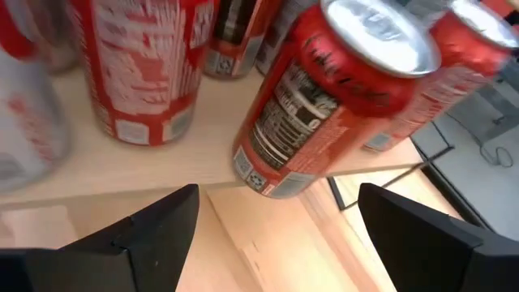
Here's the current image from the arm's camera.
With x increasing toward the image's left edge, which of the silver can at 35,136 or the red Coca-Cola can at 355,57 has the smaller x?
A) the red Coca-Cola can
B) the silver can
A
If a detector's box for the silver can at 35,136 landed squarely on the red Coca-Cola can at 355,57, is the box displaced to the left or right of where it belongs?
A) right
B) left
A
